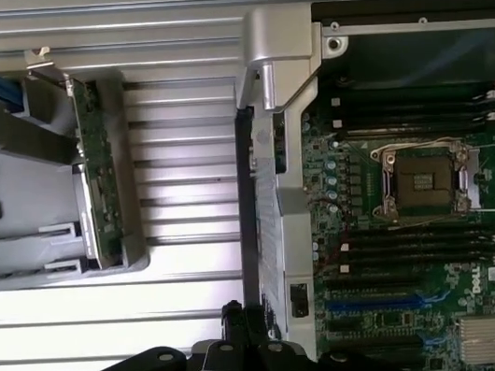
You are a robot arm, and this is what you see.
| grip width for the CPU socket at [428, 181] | 8.6 cm |
